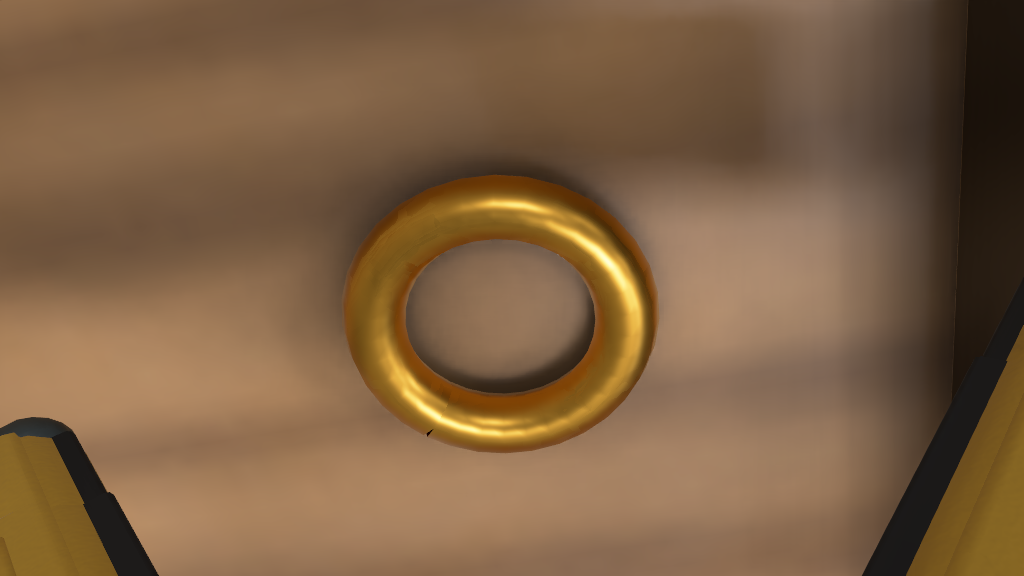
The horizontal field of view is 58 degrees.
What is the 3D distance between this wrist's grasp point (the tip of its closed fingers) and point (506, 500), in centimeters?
9.2

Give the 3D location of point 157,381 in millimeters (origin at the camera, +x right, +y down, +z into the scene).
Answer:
(-73, 19, 189)

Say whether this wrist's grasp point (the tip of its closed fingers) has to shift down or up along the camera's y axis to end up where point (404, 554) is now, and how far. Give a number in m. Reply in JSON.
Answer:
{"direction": "down", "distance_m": 0.043}

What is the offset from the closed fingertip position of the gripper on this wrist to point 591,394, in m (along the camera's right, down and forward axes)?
(0.011, 0.002, 0.059)

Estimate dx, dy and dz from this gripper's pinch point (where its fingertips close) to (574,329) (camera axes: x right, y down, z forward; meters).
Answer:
(0.008, -0.010, 0.065)

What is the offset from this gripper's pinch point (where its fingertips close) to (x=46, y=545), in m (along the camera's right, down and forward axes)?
(-0.050, 0.007, -0.027)

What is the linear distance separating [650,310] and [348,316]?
0.181 ft

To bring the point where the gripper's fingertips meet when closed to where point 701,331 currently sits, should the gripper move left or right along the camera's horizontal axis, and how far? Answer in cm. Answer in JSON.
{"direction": "right", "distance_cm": 3.4}

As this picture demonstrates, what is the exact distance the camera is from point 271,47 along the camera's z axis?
154mm

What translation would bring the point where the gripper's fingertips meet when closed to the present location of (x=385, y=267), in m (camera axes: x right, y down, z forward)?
(-0.026, -0.022, 0.045)

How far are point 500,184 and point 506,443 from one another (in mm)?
54

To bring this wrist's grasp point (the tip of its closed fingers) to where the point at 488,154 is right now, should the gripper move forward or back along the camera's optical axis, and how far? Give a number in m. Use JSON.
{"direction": "forward", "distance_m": 0.047}

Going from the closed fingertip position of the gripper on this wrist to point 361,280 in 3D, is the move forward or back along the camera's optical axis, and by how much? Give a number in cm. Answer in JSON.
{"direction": "forward", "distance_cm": 4.8}

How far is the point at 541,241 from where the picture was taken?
16.0 centimetres

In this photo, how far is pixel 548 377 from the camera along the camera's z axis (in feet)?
0.615

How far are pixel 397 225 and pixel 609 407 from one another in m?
0.054

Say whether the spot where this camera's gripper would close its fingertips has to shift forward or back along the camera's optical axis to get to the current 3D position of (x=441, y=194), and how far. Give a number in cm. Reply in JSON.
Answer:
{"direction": "forward", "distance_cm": 4.2}

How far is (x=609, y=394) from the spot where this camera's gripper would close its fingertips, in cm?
6.0

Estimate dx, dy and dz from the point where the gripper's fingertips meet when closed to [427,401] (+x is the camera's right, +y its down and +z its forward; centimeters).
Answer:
(-2.0, 0.3, 6.1)

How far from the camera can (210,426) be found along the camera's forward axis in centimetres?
19.5
